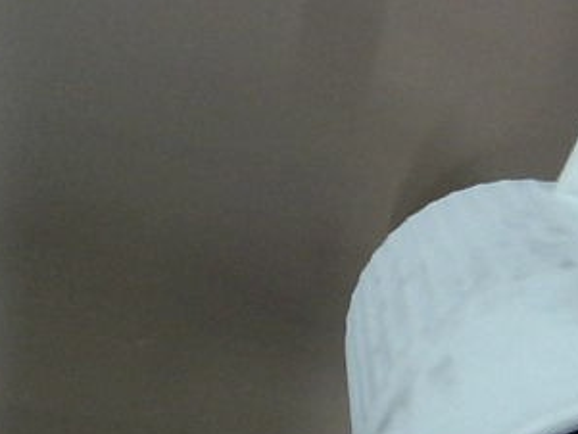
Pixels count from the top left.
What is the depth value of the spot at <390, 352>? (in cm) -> 16.3 cm
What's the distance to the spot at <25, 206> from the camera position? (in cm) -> 24.4 cm
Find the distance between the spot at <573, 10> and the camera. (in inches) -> 9.5 in
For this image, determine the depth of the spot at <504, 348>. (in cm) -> 14.1 cm
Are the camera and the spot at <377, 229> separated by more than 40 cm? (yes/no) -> no
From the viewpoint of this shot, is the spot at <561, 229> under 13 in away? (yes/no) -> yes
